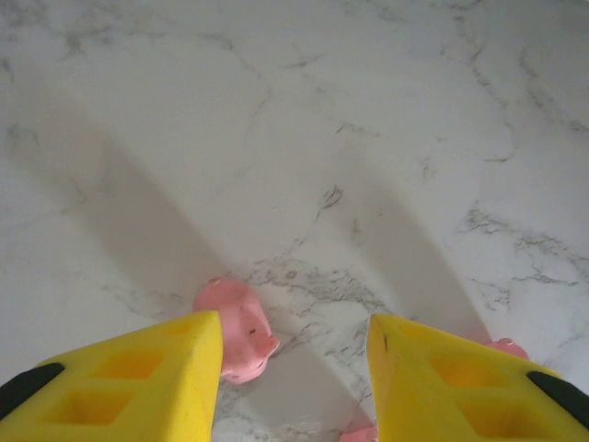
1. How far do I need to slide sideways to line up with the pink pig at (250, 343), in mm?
20 millimetres to the left.
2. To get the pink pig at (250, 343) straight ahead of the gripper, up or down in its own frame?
Down.
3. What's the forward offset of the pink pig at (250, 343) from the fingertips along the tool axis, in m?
0.038 metres.
